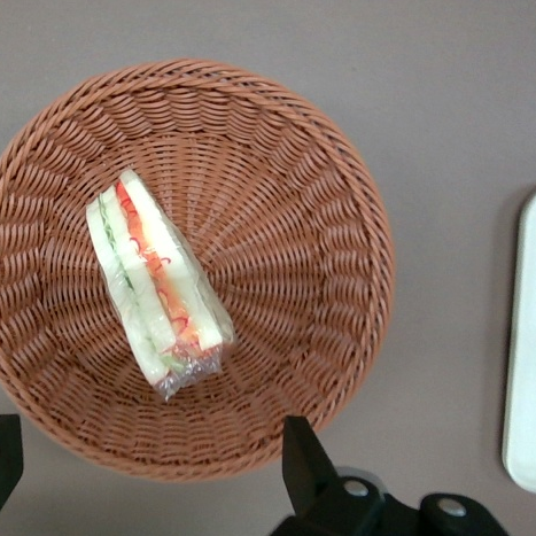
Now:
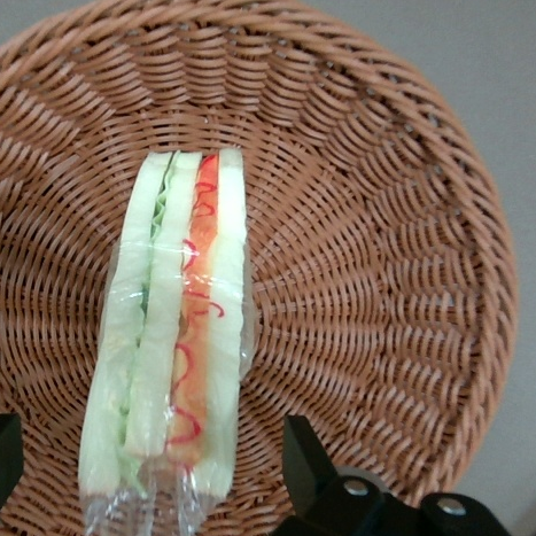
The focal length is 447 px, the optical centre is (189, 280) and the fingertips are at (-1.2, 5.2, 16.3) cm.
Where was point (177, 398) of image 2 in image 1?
[171, 315]
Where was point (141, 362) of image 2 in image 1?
[144, 310]
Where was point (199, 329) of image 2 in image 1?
[161, 276]
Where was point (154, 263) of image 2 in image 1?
[122, 261]
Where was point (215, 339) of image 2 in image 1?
[172, 274]
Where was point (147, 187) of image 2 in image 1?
[96, 225]
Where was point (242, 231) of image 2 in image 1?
[158, 212]
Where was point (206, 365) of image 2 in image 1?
[174, 289]
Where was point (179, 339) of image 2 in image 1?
[156, 288]
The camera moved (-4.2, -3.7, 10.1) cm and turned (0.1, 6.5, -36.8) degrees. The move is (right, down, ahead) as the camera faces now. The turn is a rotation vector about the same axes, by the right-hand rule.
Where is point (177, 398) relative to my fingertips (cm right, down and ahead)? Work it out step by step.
In image 1: (171, 315)
Lens distortion: small
Without the rotation = (171, 315) rotated by (-0.1, -6.5, 36.8) degrees = (105, 282)
Parallax in y = 282 - 398 = -116 px
Pixels from centre = 282 - 280 = 2 px
Depth = (focal length * move down - pixels from centre * move ahead) / parallax = (447 * (-3.7) - 2 * 10.1) / (-116) = (-1653.9 - 20.2) / (-116) = -1674.1 / (-116) = 14.4 cm
Right of the camera = (x - centre x) * depth / focal length = (177 - 189) * 14.4 / 447 = -0.4 cm
Down from the camera = (y - centre y) * depth / focal length = (398 - 280) * 14.4 / 447 = 3.8 cm
Offset = (right, down, depth) - fingertips = (-0.4, 3.8, 14.4) - (-1.2, 5.2, 16.3) = (0.8, -1.4, -1.9) cm
Between the fingers? maybe
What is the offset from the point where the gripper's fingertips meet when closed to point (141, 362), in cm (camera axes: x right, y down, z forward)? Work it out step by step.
In image 1: (144, 310)
Lens distortion: small
Without the rotation = (144, 310) rotated by (-0.1, -6.5, 36.8) degrees = (86, 262)
Parallax in y = 262 - 362 = -100 px
Pixels from centre = 262 - 280 = -18 px
Depth = (focal length * move down - pixels from centre * move ahead) / parallax = (447 * (-3.7) - (-18) * 10.1) / (-100) = (-1653.9 - (-181.8)) / (-100) = -1472.1 / (-100) = 14.7 cm
Right of the camera = (x - centre x) * depth / focal length = (141 - 189) * 14.7 / 447 = -1.6 cm
Down from the camera = (y - centre y) * depth / focal length = (362 - 280) * 14.7 / 447 = 2.7 cm
Offset = (right, down, depth) - fingertips = (-1.6, 2.7, 14.7) - (-1.2, 5.2, 16.3) = (-0.4, -2.5, -1.6) cm
Between the fingers? no
